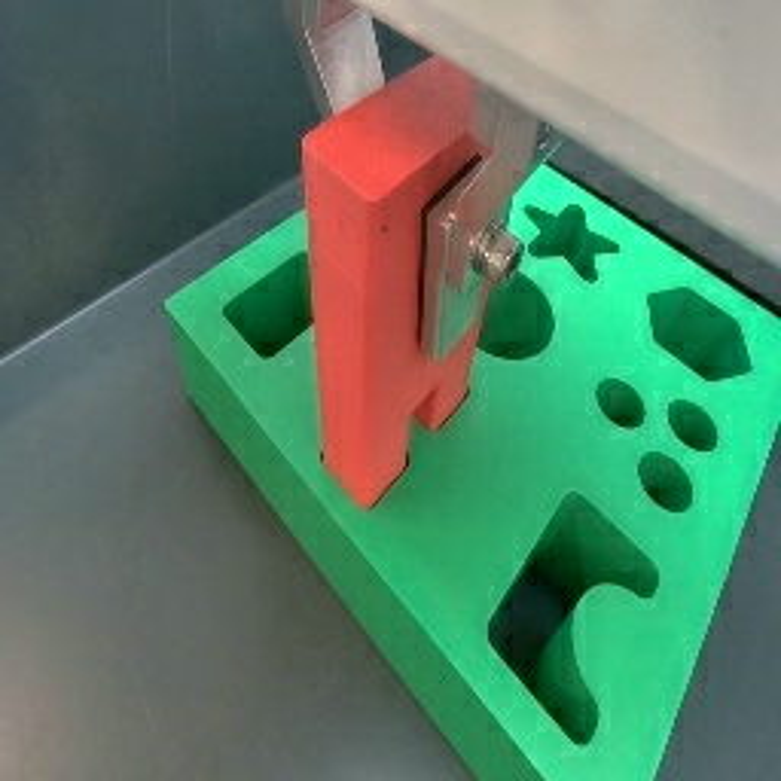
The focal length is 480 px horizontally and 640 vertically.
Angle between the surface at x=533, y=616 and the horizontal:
1 degree
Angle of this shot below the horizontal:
49 degrees
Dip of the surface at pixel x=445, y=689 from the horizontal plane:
88 degrees
